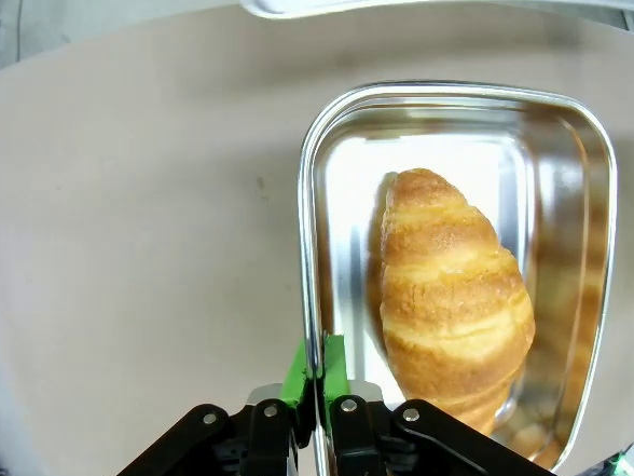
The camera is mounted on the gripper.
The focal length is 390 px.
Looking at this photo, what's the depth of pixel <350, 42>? It's about 0.326 metres away.
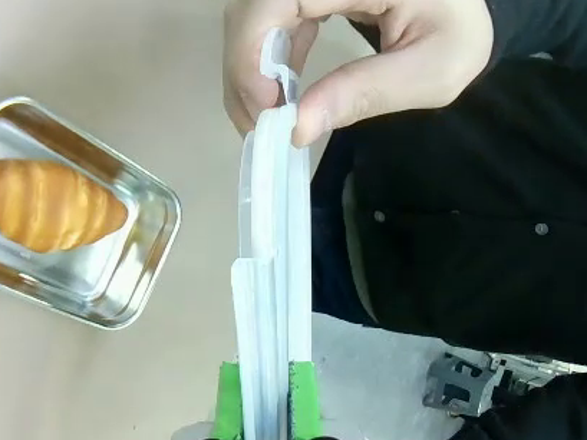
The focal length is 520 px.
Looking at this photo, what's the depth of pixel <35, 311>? It's about 0.389 metres away.
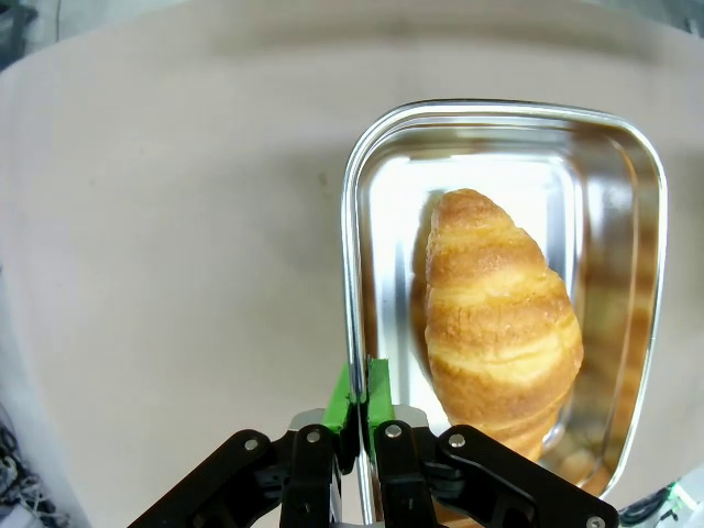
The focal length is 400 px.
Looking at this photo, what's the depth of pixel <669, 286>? It's about 0.327 metres away.
